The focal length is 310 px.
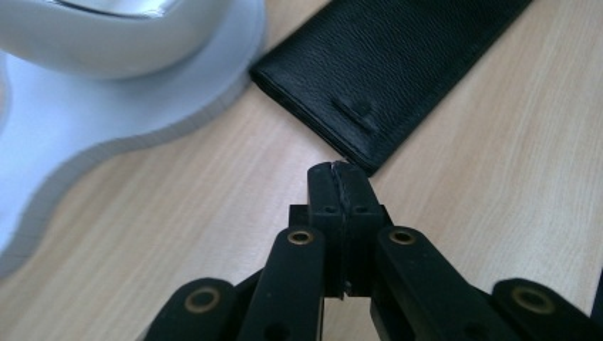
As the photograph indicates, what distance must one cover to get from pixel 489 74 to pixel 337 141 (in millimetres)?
108

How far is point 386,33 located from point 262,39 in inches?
3.00

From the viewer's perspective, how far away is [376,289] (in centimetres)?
7.7

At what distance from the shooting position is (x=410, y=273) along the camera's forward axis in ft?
0.20

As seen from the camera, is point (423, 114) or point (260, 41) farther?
point (260, 41)

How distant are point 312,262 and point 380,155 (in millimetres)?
109

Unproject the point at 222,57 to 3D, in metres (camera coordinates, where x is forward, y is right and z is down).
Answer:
(0.183, -0.047, -0.067)

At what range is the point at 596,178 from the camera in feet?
0.54

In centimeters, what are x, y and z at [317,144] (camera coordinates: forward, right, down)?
(17.8, 0.9, -1.5)

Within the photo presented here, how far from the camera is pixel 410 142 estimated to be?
6.90 inches

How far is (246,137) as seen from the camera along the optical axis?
0.18m

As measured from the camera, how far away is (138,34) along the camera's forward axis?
0.414 ft

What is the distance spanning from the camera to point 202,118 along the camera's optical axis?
178 millimetres

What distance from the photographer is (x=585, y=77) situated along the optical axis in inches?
7.30

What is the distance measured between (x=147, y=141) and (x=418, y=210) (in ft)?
0.51

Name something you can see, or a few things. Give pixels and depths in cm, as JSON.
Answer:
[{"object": "wallet", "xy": [387, 70], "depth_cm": 17.7}]

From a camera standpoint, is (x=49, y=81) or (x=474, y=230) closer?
(x=474, y=230)
